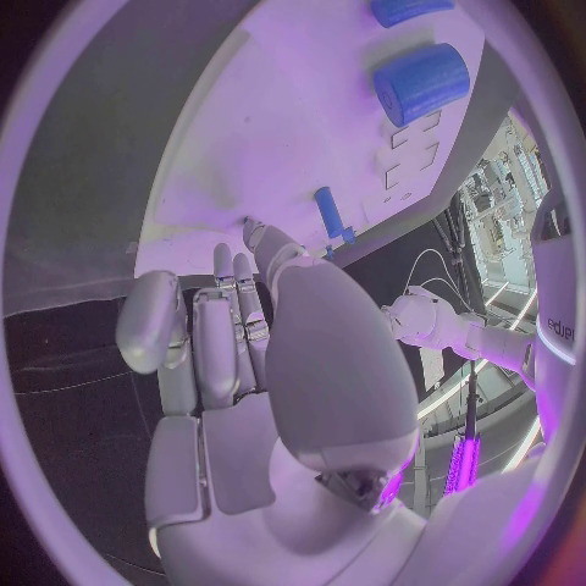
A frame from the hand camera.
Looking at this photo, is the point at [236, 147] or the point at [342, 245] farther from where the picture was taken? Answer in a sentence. Depth comparison of the point at [236, 147] and the point at [342, 245]: the farther is the point at [342, 245].
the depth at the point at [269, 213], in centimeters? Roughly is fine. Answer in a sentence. The point at [269, 213] is at a depth of 17 cm.
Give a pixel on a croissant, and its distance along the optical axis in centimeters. This photo doesn't show any croissant.
